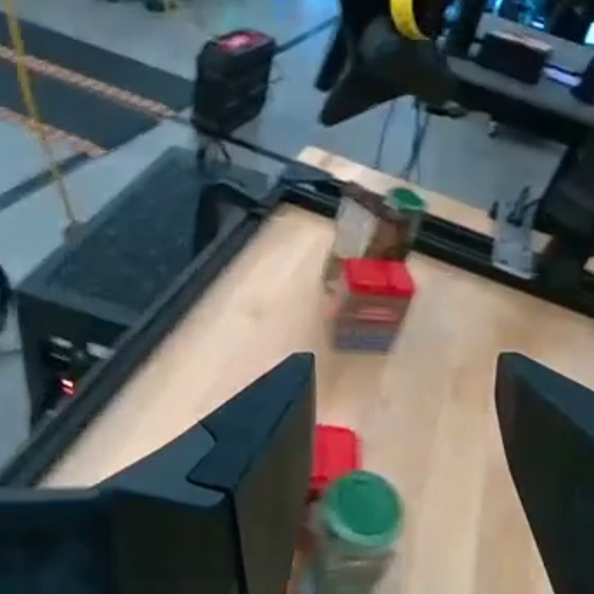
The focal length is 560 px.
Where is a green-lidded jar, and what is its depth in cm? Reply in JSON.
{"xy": [359, 515], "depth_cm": 29.4}
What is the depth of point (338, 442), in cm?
35.8
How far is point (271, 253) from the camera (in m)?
0.64
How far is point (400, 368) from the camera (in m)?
0.55
